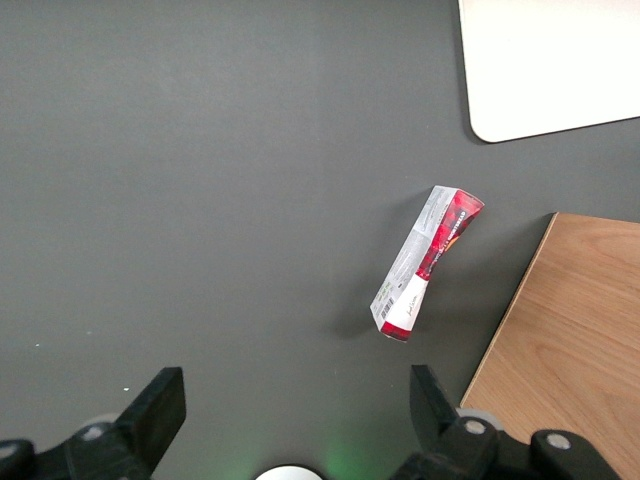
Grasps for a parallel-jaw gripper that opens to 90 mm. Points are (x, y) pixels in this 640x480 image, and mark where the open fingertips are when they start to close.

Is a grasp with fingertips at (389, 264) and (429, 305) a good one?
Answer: Yes

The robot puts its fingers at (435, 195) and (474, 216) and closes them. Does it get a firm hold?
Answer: No

